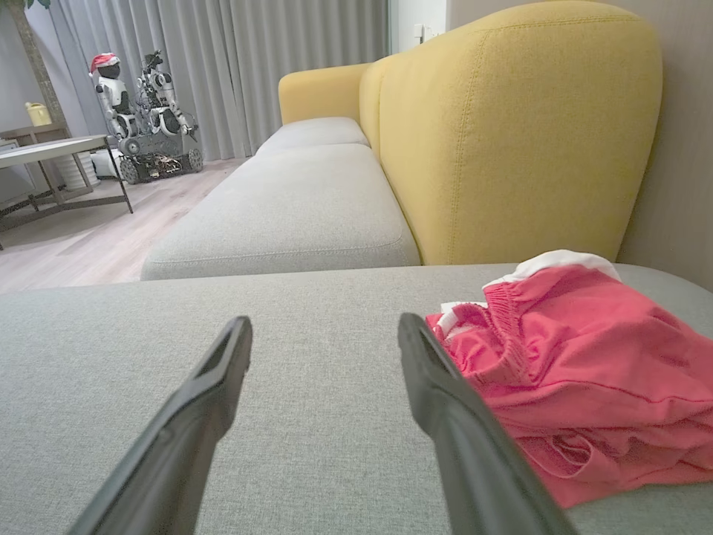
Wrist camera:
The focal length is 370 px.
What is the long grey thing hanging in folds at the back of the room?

It is a curtain.

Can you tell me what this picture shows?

A gripper is held over a grey and yellow sofa with crumpled pinkish-red clothing on it, while robots stand near a curtain in the background.

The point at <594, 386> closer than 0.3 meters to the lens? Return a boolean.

True

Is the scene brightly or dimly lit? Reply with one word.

Brightly

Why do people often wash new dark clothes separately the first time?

Their dye can bleed and stain lighter clothes.

